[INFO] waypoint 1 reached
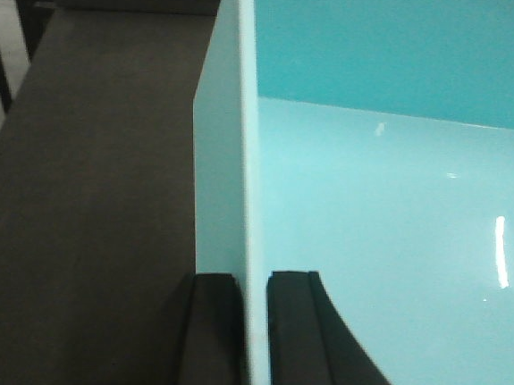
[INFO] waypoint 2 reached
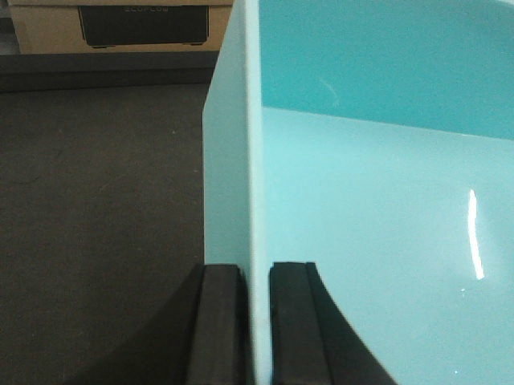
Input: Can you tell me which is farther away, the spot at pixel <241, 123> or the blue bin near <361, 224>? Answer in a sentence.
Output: The blue bin near <361, 224> is further away.
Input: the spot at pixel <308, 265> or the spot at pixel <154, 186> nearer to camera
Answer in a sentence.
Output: The spot at pixel <308, 265> is closest.
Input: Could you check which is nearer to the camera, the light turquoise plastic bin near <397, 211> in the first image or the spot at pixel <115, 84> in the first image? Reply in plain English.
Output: Should be the light turquoise plastic bin near <397, 211> in the first image.
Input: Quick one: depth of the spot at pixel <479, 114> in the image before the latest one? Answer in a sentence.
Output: The depth is 10.7 in.
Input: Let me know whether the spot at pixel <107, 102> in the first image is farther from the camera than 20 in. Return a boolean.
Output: true
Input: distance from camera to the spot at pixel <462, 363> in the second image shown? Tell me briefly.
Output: 8.0 in or so.
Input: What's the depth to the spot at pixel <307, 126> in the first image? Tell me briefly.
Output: Roughly 9.9 in from the viewpoint.
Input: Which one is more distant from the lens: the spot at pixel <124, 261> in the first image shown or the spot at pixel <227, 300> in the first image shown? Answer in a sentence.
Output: I'd go with the spot at pixel <124, 261> in the first image shown.
